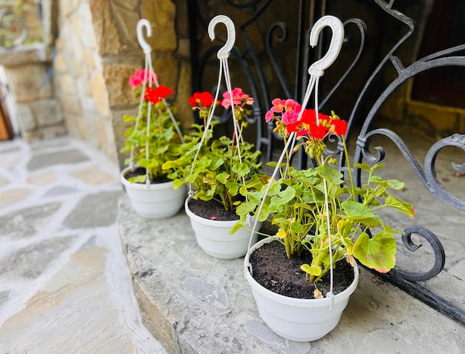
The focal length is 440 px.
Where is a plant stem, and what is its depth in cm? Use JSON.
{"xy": [348, 167], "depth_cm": 74.2}
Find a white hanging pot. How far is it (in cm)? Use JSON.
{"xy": [298, 309], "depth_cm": 71.2}
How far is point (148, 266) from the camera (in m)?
0.963
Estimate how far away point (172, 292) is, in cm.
87.8
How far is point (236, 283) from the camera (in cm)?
89.6
